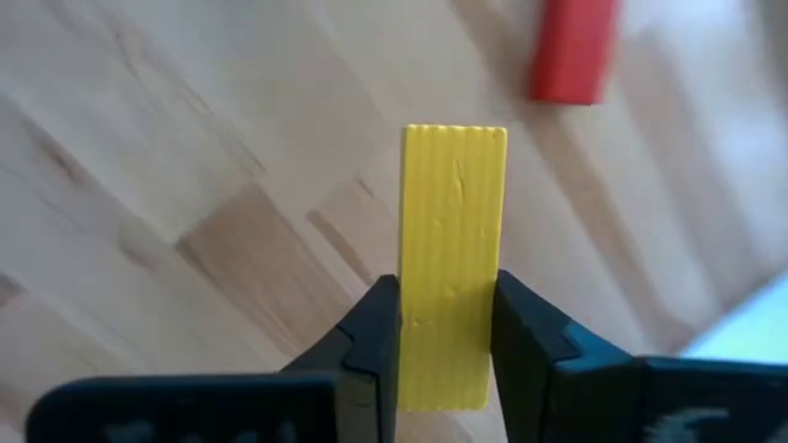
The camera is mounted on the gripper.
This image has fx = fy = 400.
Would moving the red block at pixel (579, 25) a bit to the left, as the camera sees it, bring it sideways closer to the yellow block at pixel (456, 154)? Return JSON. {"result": "yes"}
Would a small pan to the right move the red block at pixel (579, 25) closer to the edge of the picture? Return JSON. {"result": "no"}
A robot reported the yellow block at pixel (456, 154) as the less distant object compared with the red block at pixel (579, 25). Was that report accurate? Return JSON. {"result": "yes"}
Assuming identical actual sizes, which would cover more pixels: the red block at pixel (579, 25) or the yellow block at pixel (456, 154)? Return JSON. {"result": "the yellow block"}
